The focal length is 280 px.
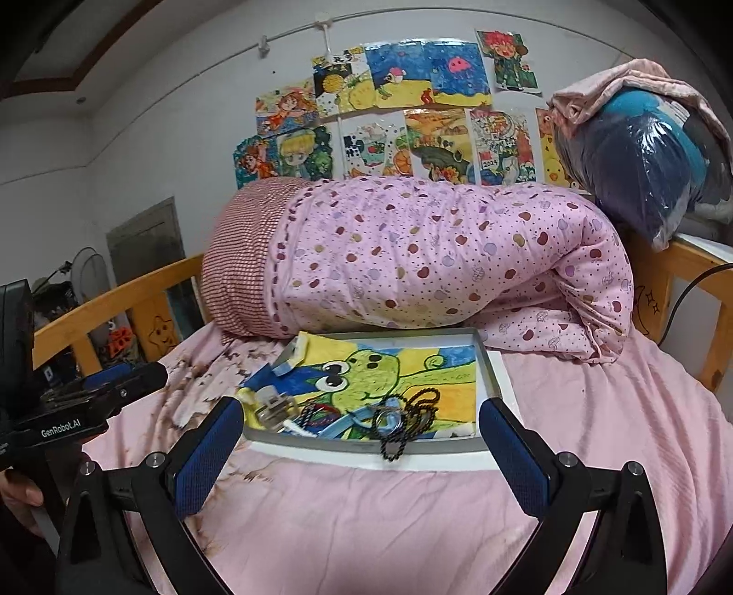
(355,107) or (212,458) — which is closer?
(212,458)

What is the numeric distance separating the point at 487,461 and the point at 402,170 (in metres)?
1.085

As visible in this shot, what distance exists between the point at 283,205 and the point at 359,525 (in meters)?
0.628

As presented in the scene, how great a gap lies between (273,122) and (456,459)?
1.380 meters

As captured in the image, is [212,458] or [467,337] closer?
[212,458]

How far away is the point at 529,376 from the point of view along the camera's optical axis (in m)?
0.374

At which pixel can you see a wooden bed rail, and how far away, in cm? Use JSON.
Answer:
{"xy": [117, 297], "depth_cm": 43.8}

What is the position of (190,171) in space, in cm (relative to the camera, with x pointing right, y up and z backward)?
(-94.4, 70.9, -121.0)

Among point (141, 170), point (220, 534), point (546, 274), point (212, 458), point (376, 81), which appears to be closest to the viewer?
point (212, 458)

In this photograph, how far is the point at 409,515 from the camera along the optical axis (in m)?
0.214

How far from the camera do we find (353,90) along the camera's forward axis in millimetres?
972

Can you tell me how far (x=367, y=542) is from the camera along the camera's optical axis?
0.621 feet

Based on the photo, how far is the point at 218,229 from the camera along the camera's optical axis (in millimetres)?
657

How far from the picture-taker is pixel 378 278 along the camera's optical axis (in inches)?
18.08

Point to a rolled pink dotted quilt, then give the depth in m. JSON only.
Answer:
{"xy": [434, 255], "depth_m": 0.430}

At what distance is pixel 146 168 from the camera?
4.062 feet

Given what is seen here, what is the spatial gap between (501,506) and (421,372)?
258 mm

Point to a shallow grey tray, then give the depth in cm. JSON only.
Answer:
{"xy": [487, 371], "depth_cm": 38.5}

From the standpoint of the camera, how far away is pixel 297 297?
0.491 metres

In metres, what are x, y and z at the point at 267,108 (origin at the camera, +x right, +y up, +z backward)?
(-0.453, 0.900, -1.051)
